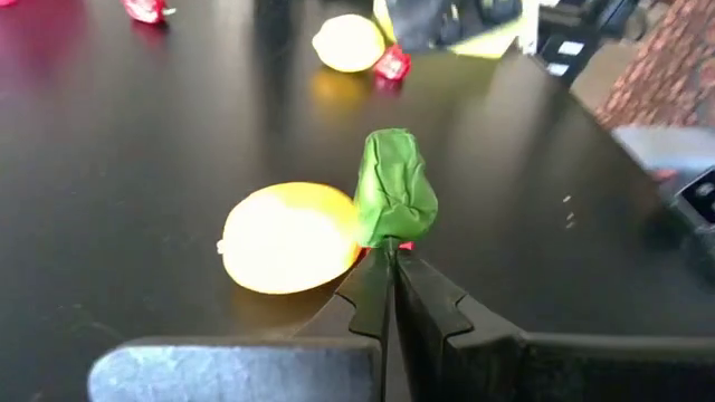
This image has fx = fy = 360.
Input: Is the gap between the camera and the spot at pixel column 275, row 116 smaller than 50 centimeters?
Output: yes
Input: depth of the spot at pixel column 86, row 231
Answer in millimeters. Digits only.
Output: 203
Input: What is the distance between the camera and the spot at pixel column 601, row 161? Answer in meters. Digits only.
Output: 0.378
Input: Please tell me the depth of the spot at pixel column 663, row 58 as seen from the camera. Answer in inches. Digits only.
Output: 62.5
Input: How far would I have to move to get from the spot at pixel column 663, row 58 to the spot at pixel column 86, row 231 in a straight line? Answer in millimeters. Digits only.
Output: 2146
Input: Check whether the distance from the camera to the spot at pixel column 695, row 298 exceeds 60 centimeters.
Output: no
